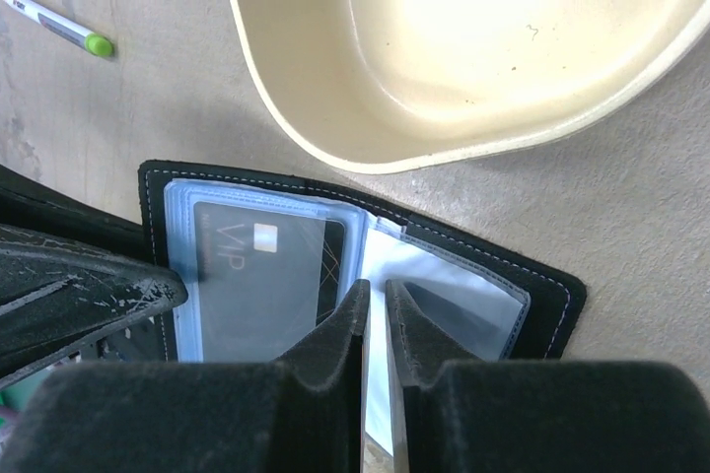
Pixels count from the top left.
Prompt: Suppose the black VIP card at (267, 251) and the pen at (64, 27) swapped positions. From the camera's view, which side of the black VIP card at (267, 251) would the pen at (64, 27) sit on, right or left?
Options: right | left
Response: right

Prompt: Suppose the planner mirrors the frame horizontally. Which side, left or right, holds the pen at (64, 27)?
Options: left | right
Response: right

